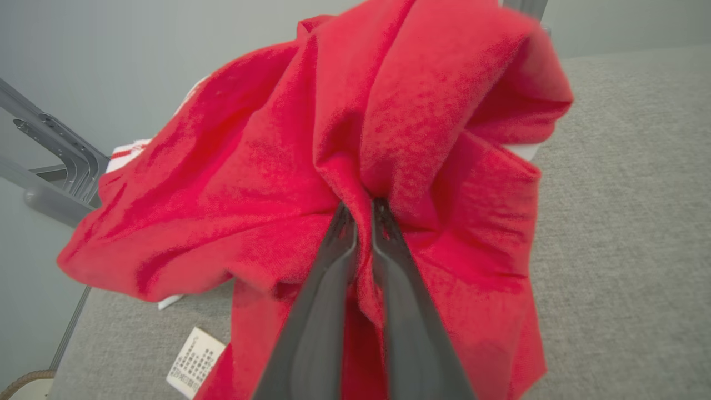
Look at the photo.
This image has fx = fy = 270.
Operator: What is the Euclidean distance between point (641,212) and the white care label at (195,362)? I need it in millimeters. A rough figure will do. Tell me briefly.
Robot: Best guess: 224 mm.
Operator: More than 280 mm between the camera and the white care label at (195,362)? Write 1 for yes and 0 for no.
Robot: 0
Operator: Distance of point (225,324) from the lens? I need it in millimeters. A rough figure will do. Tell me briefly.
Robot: 132 mm.
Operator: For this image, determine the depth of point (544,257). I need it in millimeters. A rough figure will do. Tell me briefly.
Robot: Depth: 119 mm.
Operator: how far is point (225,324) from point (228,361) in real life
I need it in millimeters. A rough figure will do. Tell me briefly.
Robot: It comes to 20 mm.
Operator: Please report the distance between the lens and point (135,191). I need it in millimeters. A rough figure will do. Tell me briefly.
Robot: 130 mm, roughly.
